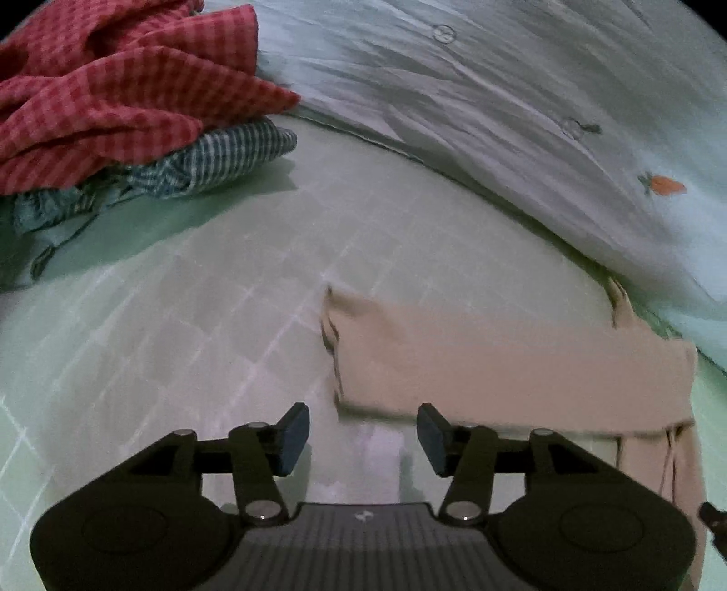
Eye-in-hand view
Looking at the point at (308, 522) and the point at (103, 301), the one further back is the point at (103, 301).
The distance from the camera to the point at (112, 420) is 15.3 centimetres.
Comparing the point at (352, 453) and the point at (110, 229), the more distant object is the point at (110, 229).
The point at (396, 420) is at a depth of 20.2 centimetres.
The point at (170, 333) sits 19.7 centimetres from the camera.
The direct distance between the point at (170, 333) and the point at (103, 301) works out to 6.7 centimetres.
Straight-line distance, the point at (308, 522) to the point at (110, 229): 30.1 centimetres.
